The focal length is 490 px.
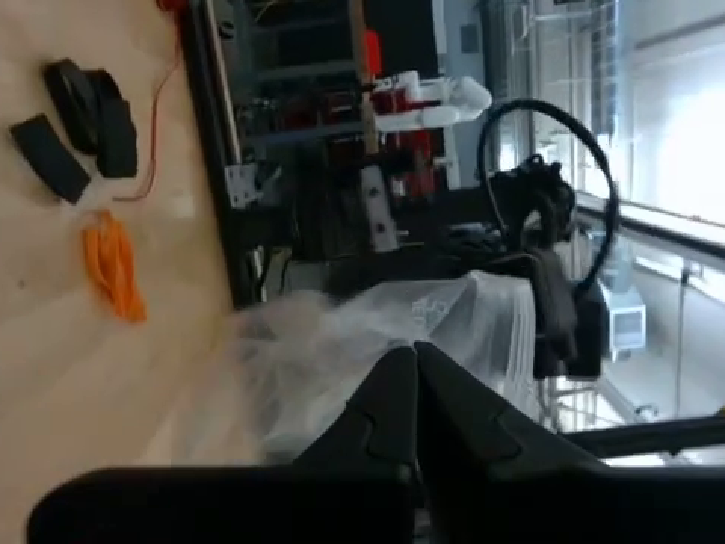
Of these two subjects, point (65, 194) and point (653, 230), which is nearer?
point (65, 194)

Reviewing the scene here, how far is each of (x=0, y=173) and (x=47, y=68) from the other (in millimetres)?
86

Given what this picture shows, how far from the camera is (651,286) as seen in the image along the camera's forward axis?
374.5cm

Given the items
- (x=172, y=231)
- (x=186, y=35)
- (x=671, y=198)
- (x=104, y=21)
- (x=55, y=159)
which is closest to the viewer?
(x=55, y=159)

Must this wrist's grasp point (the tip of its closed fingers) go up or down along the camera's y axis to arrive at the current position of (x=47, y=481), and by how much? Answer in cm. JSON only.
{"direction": "down", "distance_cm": 8.9}

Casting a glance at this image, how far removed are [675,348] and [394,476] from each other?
420.5 cm

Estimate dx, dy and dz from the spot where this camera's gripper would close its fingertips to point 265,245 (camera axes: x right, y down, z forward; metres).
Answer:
(-0.135, -0.053, 0.515)

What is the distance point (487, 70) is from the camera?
4791 mm

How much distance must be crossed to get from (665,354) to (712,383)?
473mm

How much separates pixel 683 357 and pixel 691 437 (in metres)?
3.345

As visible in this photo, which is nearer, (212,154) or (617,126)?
(212,154)

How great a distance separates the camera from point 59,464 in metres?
0.264

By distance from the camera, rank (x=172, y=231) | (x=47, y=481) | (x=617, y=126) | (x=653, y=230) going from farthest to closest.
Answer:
(x=617, y=126)
(x=653, y=230)
(x=172, y=231)
(x=47, y=481)

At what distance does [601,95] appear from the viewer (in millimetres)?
3739

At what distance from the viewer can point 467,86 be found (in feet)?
8.527

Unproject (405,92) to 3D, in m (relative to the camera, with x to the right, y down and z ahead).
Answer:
(0.234, -0.971, 2.658)

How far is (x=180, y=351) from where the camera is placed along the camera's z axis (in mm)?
444

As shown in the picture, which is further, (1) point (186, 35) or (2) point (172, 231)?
(1) point (186, 35)

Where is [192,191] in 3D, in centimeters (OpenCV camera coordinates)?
(-18.4, -8.7, 53.0)

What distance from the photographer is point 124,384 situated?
342 mm

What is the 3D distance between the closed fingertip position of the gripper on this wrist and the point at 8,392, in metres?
0.225

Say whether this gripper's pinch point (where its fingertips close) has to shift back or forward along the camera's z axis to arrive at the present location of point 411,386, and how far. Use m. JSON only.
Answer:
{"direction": "back", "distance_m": 0.028}

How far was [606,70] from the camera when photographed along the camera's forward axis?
144.48 inches

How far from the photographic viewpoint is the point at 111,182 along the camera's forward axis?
1.180 feet

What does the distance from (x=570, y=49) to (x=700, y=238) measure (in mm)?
2751

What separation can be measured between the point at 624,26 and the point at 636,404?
2.926 metres

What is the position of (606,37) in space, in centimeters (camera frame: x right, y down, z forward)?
(184.3, -177.3, 365.8)
